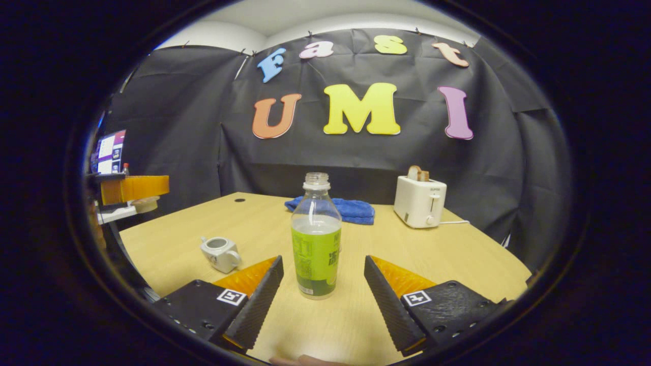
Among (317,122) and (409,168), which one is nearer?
(409,168)

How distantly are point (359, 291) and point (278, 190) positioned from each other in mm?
769

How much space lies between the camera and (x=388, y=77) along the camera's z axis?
592 mm

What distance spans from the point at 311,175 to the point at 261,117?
3.128 feet

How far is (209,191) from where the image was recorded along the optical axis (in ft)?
3.219

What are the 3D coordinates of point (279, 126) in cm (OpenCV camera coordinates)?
(-27.9, -39.3, 84.8)

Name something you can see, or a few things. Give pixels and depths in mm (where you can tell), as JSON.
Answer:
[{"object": "small white teapot", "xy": [220, 252], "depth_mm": 204}, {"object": "clear water bottle", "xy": [315, 249]}, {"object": "pale teapot lid", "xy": [145, 204]}, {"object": "wooden table", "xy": [432, 254], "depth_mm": 291}]

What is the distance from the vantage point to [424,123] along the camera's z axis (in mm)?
555

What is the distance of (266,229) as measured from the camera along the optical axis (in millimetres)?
434

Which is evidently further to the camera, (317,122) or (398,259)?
(317,122)

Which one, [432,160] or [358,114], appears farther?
[358,114]

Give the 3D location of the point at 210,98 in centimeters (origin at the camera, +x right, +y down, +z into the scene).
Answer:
(-91.7, -78.5, 81.9)

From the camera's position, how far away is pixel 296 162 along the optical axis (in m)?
0.815

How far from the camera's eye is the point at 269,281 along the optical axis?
0.098m

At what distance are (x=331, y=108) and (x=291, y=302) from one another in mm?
834

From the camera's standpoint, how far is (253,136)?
923 mm

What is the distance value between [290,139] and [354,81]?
495 mm

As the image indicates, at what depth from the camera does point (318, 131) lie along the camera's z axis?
0.759 meters
